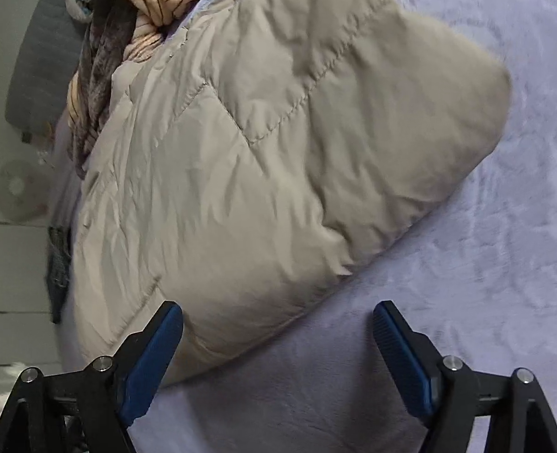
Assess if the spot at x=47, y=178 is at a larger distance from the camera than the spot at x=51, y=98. yes
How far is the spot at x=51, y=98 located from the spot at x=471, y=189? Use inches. 73.6 inches
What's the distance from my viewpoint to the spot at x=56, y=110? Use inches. 46.7 inches
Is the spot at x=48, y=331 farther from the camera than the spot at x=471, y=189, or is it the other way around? the spot at x=48, y=331
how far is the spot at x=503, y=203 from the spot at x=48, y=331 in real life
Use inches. 89.1 inches
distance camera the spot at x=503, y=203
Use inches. 3.1 inches
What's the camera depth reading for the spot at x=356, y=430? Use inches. 3.9 inches
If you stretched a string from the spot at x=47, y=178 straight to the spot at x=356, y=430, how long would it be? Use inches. 96.3 inches
